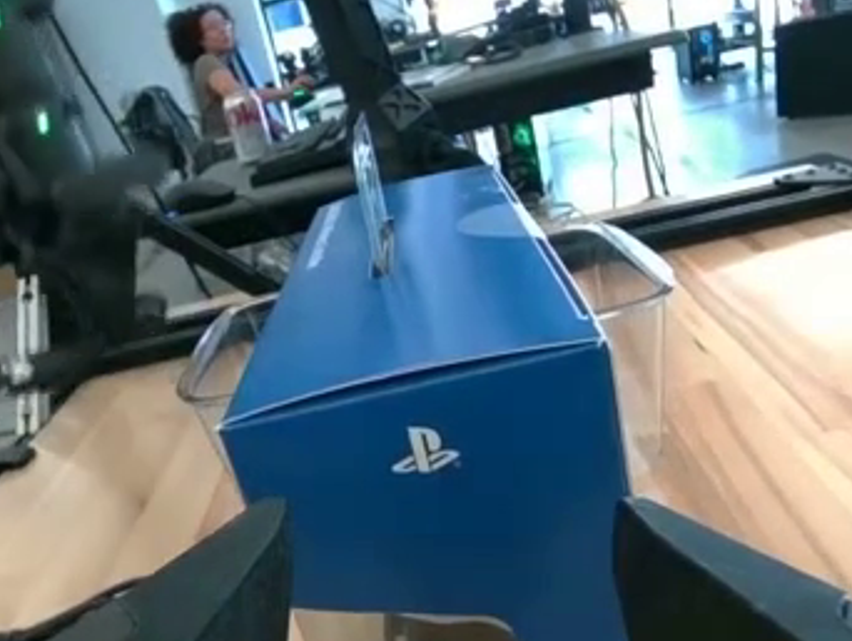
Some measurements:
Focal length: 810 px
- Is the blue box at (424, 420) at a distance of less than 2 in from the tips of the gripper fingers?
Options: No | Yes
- Yes
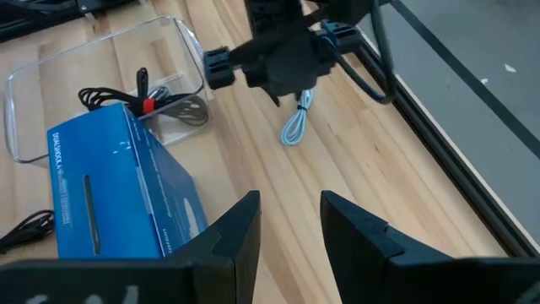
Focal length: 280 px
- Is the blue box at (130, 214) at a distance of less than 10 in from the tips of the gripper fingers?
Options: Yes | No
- Yes
